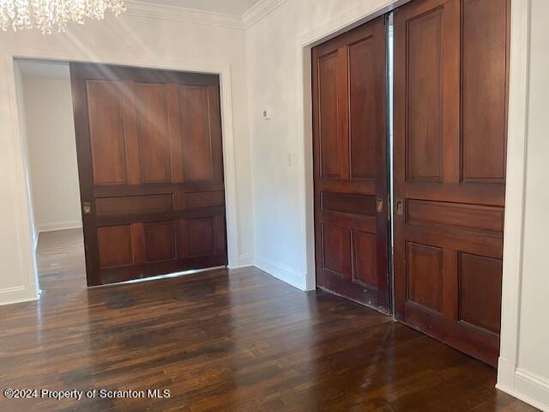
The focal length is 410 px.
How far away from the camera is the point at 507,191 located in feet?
6.61

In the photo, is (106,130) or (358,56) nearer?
(358,56)

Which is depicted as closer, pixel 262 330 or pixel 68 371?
pixel 68 371

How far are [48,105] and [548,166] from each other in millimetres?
7853

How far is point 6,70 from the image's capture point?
353cm

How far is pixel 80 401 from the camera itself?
2.10 m

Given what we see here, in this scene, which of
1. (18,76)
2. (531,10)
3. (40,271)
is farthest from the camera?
(18,76)

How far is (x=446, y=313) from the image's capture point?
102 inches

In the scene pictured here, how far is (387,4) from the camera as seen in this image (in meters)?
2.66

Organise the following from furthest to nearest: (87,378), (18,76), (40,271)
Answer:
(18,76)
(40,271)
(87,378)

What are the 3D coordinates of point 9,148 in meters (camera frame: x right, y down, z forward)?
(-2.30, -0.49, 3.57)

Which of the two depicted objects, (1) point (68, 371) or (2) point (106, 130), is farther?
(2) point (106, 130)

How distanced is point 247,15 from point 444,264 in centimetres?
323

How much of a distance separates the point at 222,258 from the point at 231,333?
1.87 metres

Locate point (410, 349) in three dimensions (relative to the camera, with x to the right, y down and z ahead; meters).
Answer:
(0.84, 0.89, 2.55)

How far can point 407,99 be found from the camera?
273 centimetres

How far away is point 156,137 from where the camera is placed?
4.27m

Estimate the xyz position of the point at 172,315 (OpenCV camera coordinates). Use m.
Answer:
(-0.80, 0.86, 3.25)

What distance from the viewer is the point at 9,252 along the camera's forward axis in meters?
3.65

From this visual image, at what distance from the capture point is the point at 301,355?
2.51m

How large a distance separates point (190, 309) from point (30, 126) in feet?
19.1

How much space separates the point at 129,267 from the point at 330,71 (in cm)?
276

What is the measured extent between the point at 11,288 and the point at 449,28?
399cm
